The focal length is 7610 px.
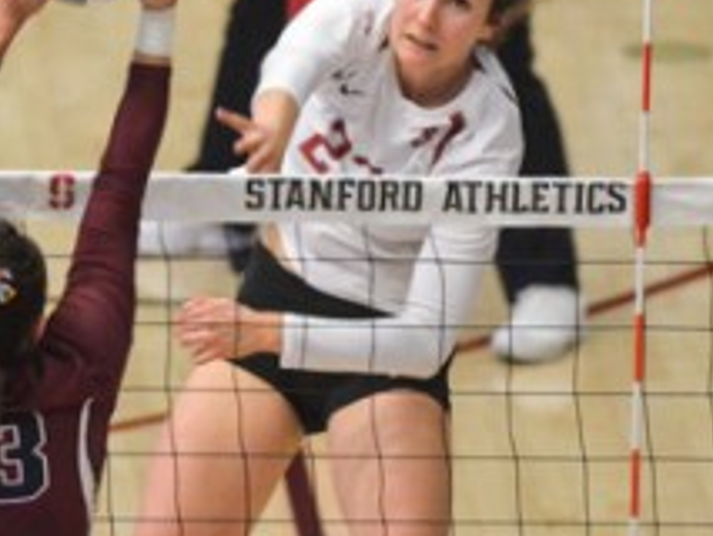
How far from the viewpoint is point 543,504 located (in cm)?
2086

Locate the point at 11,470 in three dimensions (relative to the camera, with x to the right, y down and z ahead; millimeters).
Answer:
(-615, 361, 13559)

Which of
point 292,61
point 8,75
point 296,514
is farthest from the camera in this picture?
point 8,75

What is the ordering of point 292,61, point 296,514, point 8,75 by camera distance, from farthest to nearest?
point 8,75, point 296,514, point 292,61

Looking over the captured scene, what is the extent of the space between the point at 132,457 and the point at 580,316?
6.19 ft

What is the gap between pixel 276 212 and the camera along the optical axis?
15.7 metres

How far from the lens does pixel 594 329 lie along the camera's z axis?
22.9m

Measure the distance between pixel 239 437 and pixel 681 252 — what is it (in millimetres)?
6619

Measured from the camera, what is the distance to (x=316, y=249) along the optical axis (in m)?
17.4

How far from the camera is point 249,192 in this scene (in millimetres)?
15601

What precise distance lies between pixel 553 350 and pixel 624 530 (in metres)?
1.70

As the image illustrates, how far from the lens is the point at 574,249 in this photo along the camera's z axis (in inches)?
921

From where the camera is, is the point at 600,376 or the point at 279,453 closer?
the point at 279,453

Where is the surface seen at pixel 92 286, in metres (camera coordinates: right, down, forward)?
(-0.48, 0.03, 13.85)

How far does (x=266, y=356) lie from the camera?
17.0 meters

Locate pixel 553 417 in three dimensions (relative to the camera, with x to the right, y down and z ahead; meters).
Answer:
(0.56, 0.43, 21.78)

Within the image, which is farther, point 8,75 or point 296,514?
point 8,75

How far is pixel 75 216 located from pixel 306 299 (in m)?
1.82

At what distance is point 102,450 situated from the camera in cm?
1409

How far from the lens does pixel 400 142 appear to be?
1723cm

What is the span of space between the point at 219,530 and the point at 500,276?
6751 millimetres

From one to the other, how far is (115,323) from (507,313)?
9.41 meters
